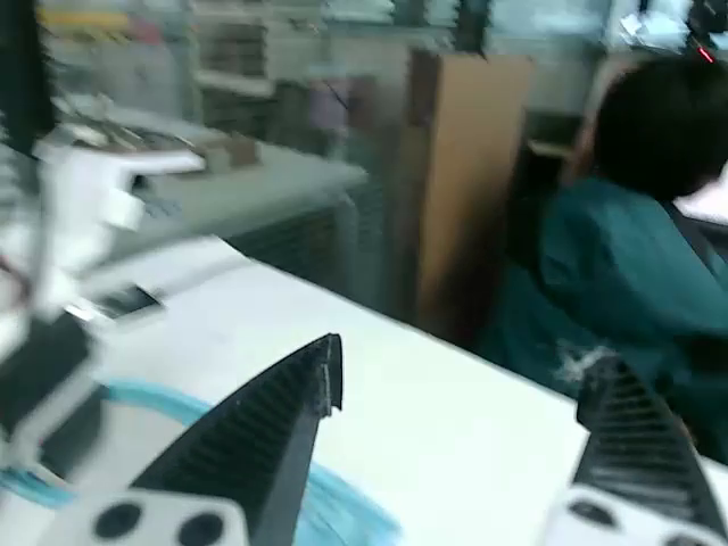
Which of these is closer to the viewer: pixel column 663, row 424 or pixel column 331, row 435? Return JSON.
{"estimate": "pixel column 663, row 424"}
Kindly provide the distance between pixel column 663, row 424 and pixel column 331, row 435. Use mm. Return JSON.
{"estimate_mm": 364}
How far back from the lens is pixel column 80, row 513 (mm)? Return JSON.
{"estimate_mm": 72}
